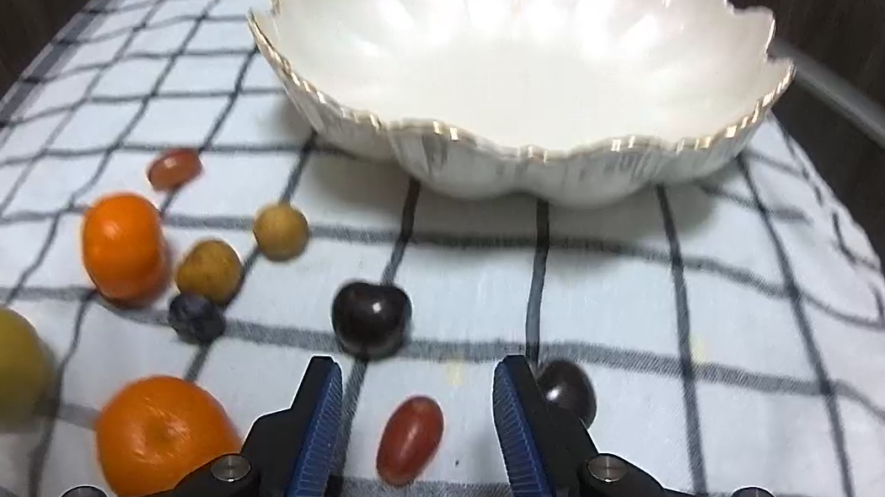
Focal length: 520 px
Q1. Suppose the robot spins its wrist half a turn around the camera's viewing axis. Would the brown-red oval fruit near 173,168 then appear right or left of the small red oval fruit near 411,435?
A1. Right

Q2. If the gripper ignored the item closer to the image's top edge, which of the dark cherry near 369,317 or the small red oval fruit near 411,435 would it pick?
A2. The small red oval fruit

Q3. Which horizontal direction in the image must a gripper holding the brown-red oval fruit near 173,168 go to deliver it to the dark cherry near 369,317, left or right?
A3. Right

